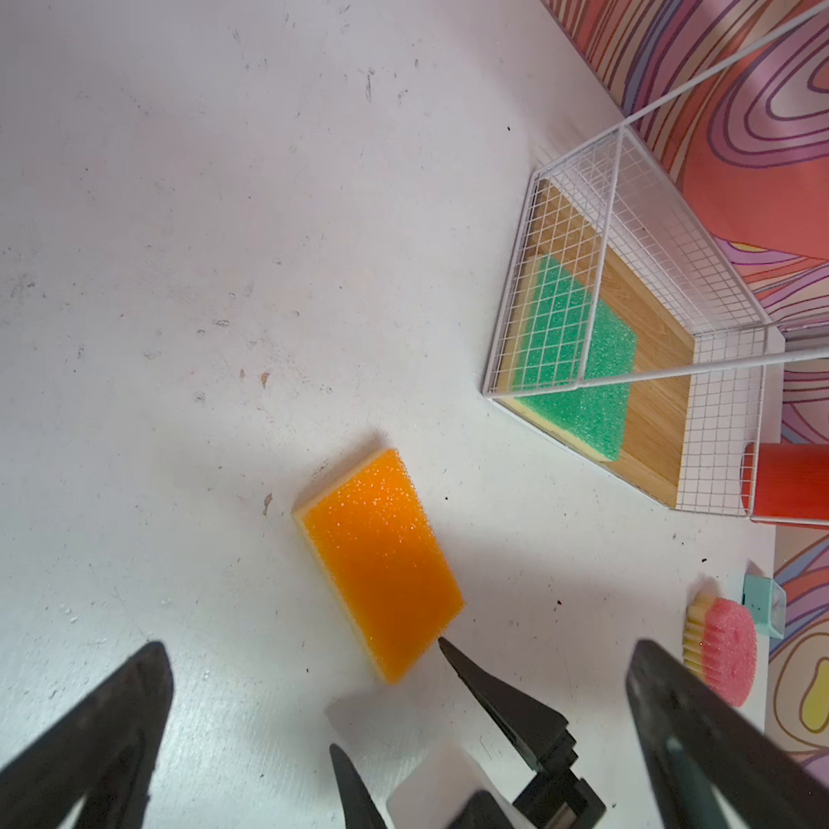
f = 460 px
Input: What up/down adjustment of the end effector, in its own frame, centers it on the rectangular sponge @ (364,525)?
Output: 9.1 cm down.
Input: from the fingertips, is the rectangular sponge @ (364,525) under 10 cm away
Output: No.
